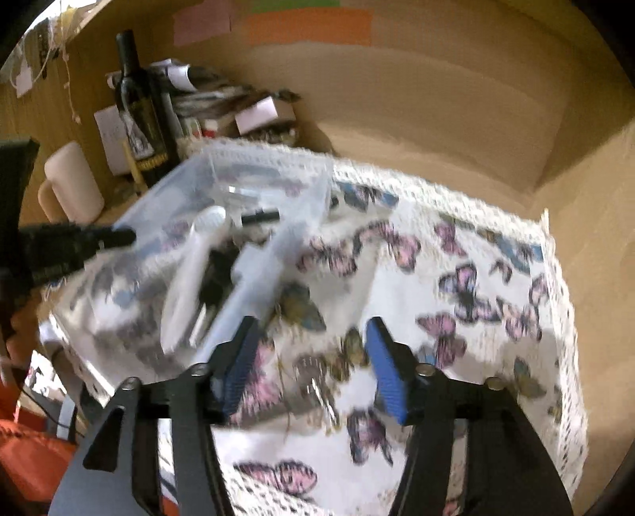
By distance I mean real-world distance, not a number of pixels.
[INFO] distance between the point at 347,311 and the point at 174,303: 0.148 metres
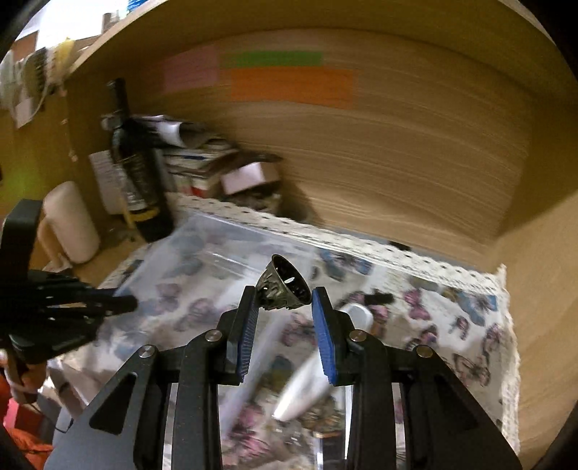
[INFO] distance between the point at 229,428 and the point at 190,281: 0.196 metres
